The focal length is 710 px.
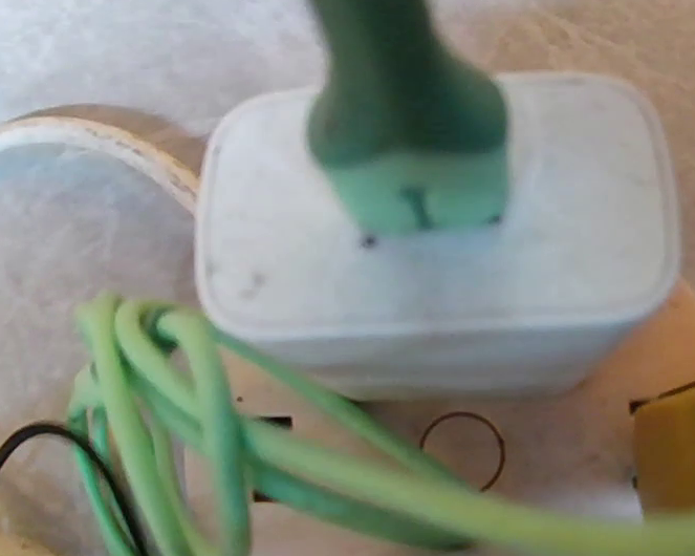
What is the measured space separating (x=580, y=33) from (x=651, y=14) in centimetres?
2.1

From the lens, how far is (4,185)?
0.185m

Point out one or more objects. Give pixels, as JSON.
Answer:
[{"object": "charger", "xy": [436, 293]}]

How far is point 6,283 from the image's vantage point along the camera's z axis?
0.176 metres

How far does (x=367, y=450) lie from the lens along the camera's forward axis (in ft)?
0.422

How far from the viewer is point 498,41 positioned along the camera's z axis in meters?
0.165

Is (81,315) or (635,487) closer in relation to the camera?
(635,487)

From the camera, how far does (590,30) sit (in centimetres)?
16.1

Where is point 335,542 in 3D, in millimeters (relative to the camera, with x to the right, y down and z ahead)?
(-3, 50, 129)

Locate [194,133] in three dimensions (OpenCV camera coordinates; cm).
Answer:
(-4.0, -3.7, 17.5)

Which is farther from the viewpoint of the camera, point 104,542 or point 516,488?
point 104,542

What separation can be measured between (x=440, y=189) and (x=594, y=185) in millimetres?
16

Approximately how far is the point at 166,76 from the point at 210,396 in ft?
0.377

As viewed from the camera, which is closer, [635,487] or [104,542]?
[635,487]

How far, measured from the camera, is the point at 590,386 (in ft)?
0.393

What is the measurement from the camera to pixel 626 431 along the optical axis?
0.118 m

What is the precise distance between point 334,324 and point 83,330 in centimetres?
11.4

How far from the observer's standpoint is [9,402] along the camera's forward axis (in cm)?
16.8
